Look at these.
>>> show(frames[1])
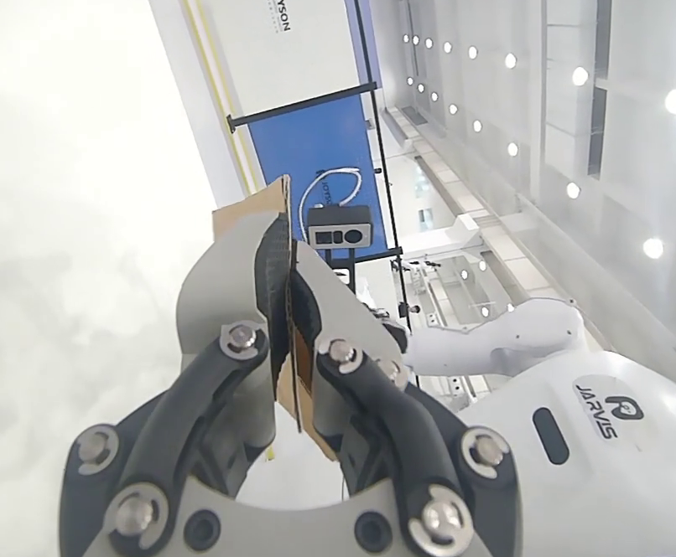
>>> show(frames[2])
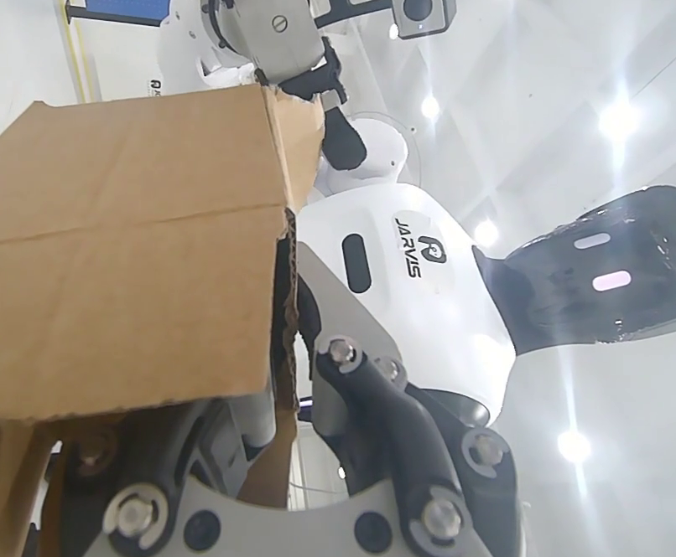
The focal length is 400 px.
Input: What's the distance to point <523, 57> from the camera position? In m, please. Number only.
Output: 4.22
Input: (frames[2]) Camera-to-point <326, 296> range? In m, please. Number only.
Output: 0.11
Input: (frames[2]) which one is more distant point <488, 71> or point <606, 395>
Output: point <488, 71>
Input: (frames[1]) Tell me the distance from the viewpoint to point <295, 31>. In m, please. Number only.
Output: 2.69
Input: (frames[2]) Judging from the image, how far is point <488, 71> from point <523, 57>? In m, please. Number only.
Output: 0.42
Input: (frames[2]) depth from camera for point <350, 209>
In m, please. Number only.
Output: 0.46
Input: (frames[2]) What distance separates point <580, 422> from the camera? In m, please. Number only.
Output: 3.95
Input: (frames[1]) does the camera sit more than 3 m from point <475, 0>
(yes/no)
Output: Yes.
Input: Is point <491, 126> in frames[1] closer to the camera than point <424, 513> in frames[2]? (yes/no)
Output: No.
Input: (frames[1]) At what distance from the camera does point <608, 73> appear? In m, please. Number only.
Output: 4.61
